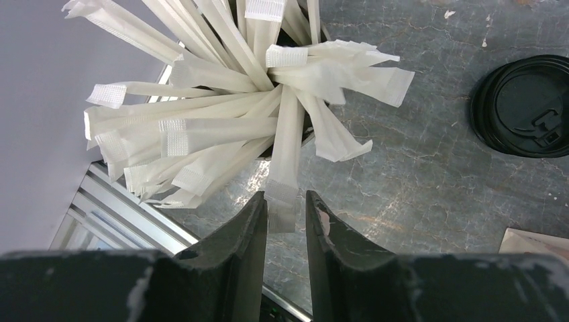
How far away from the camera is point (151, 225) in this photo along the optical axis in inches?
15.53

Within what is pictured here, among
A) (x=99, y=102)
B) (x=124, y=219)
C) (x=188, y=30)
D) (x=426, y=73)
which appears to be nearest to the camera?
(x=99, y=102)

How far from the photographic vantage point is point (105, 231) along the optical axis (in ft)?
1.333

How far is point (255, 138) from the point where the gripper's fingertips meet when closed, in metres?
0.039

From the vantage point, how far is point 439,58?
1.003ft

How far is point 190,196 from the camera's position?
125 millimetres

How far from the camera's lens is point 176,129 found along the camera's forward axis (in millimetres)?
122

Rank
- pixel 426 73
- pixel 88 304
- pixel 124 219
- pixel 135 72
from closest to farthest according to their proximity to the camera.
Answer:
pixel 88 304
pixel 426 73
pixel 135 72
pixel 124 219

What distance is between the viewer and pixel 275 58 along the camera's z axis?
0.146m

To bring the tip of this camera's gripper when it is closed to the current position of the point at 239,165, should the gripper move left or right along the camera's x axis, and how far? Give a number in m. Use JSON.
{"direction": "left", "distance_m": 0.025}

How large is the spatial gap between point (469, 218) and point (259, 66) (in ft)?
0.987

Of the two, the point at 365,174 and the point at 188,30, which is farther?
the point at 365,174

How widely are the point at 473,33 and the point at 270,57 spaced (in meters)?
0.263

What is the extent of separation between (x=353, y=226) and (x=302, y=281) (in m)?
0.098

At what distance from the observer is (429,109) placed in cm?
31.6

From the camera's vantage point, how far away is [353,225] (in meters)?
0.352

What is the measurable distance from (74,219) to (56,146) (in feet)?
0.471

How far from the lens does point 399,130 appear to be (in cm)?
32.5

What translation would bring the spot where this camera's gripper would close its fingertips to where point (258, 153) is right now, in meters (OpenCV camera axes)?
(-0.016, -0.024, 0.025)

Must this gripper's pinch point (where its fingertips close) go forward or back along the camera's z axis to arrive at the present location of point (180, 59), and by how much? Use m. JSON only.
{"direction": "back", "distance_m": 0.030}

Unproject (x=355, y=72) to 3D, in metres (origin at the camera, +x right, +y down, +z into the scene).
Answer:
(0.033, -0.044, 0.143)

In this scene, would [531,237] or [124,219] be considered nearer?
[531,237]

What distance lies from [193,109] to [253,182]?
20.3 cm

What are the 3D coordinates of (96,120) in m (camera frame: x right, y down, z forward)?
(-0.088, -0.019, 0.132)

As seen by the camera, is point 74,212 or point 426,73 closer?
point 426,73

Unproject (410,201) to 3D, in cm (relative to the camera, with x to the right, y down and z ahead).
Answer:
(14.2, 4.6, 33.7)

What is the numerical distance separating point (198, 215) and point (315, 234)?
12.54 inches
